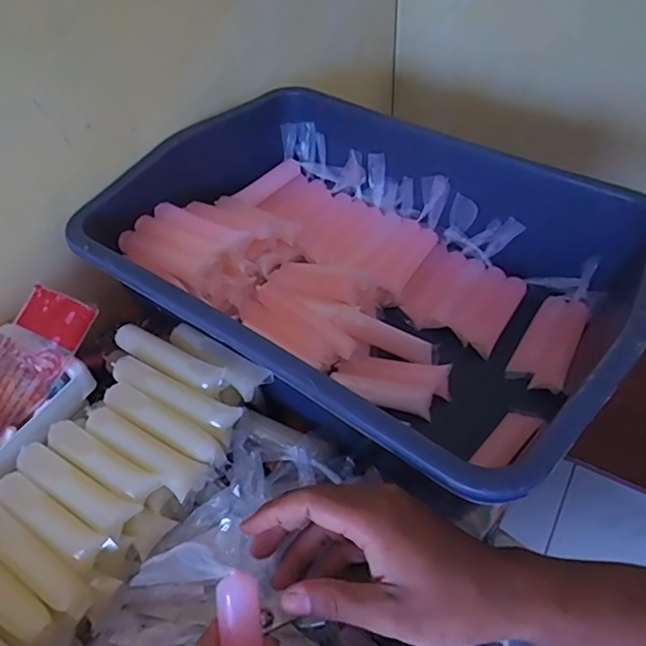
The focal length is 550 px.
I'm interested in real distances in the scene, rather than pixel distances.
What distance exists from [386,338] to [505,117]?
624mm

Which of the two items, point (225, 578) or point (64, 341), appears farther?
point (64, 341)

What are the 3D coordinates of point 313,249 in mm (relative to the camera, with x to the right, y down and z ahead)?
(-12, -87, 637)

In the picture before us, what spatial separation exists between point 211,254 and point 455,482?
33.1 cm

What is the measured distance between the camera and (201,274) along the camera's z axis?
0.540 metres

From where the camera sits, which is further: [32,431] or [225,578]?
[32,431]

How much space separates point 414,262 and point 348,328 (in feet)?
0.407

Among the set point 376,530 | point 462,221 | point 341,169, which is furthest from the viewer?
point 341,169

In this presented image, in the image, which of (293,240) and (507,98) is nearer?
(293,240)

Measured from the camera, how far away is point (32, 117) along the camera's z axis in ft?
1.532

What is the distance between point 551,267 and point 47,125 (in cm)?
51.8

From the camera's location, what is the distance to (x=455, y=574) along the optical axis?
30.8cm

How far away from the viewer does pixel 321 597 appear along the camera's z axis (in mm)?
317

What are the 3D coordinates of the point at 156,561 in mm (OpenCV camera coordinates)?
(-85, 122, 279)

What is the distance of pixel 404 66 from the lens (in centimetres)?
103.3

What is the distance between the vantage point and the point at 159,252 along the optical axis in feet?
1.817

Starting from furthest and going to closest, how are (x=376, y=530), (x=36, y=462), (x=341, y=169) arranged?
(x=341, y=169) → (x=36, y=462) → (x=376, y=530)

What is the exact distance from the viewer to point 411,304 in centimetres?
59.5

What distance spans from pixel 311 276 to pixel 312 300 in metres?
0.039

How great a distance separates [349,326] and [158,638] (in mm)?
313

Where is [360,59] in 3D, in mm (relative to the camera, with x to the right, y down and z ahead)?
(70, -491, 1012)

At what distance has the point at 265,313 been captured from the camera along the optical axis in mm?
565

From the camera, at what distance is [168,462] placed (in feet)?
1.401
